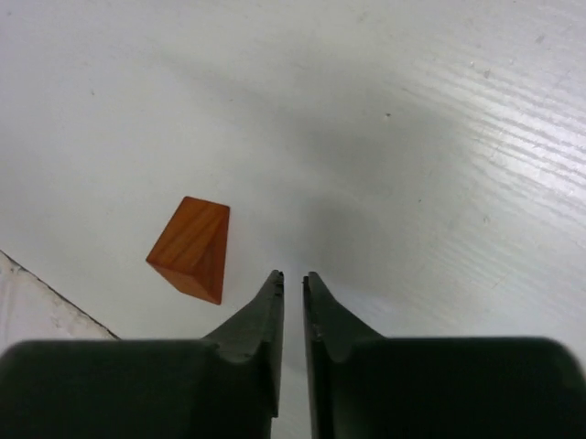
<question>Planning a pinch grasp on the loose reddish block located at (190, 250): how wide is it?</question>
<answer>Roughly 34 millimeters</answer>
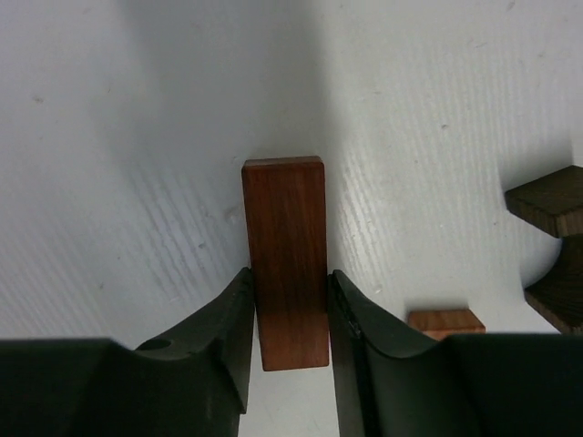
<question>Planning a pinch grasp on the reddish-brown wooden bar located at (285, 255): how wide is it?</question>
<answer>Roughly 28 millimeters</answer>
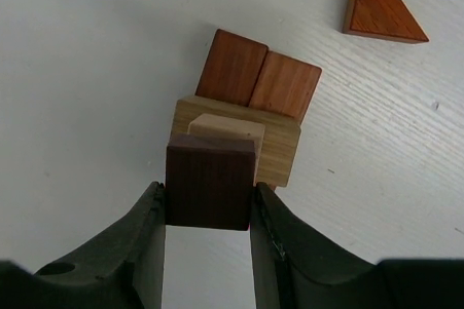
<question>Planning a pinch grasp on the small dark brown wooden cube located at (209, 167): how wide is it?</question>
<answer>Roughly 30 millimeters</answer>
